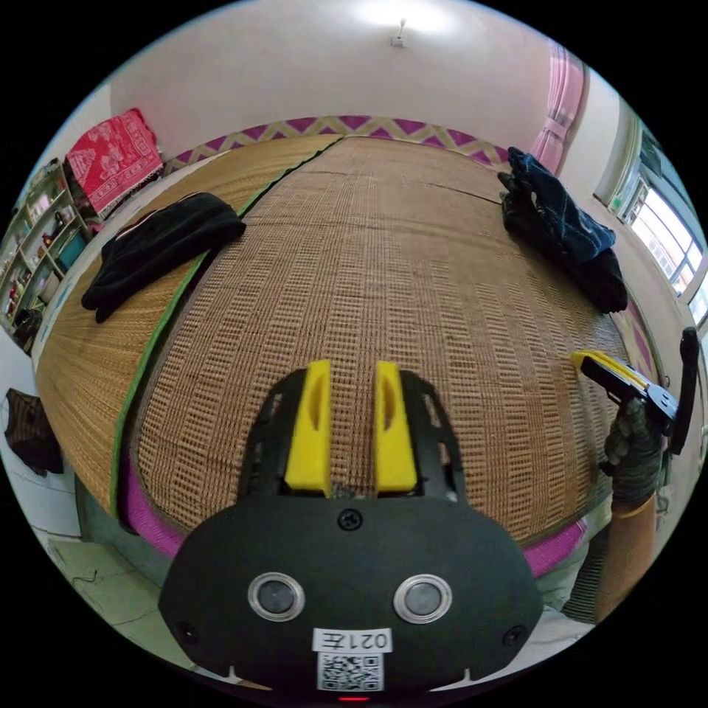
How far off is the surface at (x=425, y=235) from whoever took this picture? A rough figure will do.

0.31 meters

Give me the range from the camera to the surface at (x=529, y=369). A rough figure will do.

0.20 meters

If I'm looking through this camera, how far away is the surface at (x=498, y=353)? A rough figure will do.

0.21 meters

